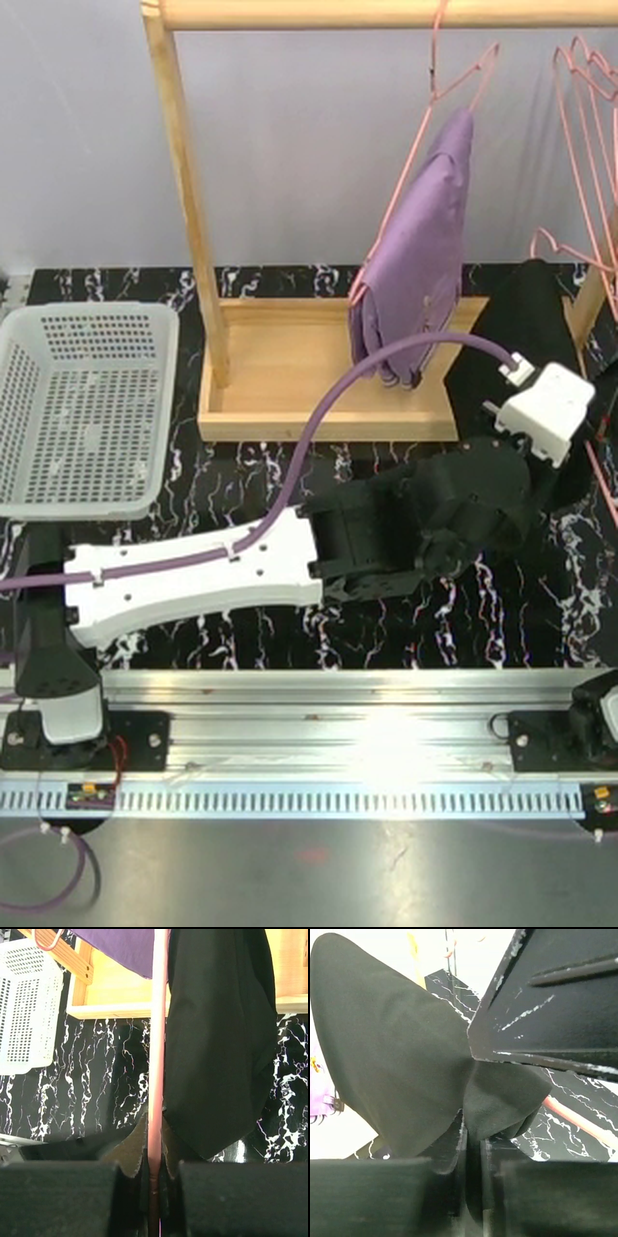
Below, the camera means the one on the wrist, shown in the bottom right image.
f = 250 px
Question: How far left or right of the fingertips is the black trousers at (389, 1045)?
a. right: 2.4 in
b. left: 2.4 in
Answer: b.

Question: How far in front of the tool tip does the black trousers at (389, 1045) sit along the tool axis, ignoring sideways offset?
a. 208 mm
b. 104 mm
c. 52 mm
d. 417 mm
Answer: c.

